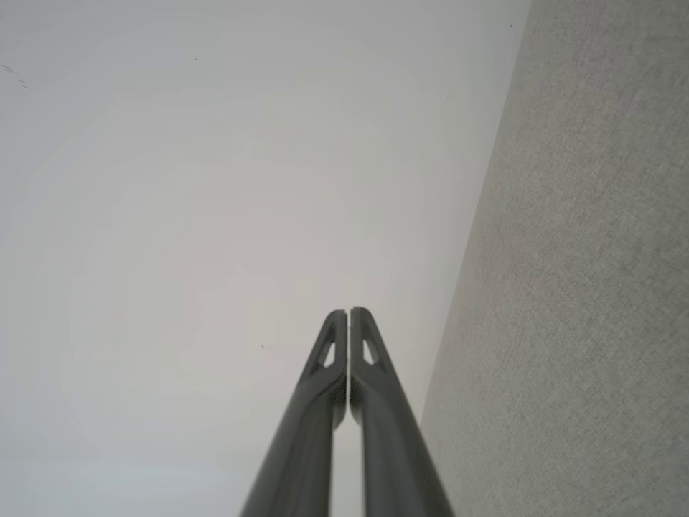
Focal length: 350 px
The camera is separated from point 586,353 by 19cm.
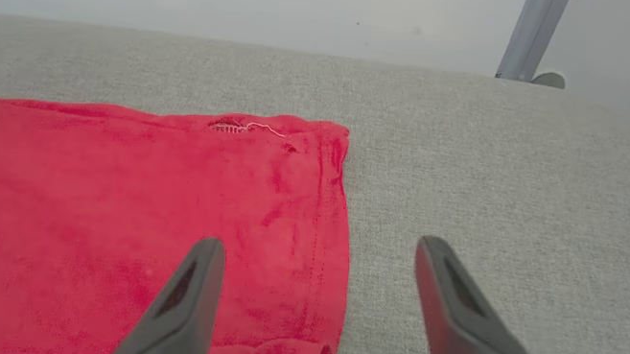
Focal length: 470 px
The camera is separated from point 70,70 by 31cm.
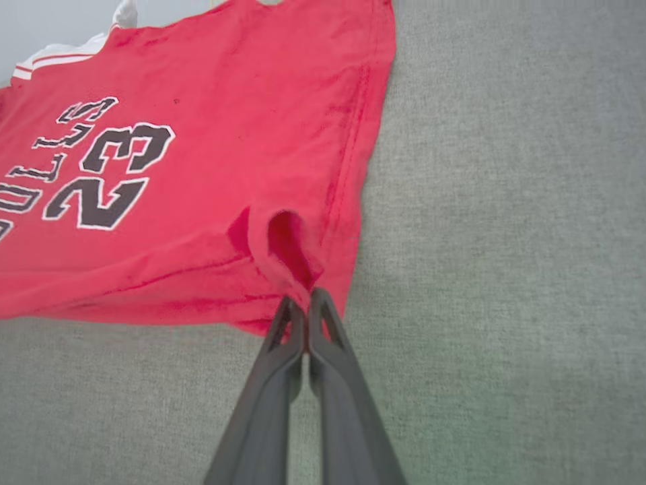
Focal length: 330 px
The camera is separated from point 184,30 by 27cm.
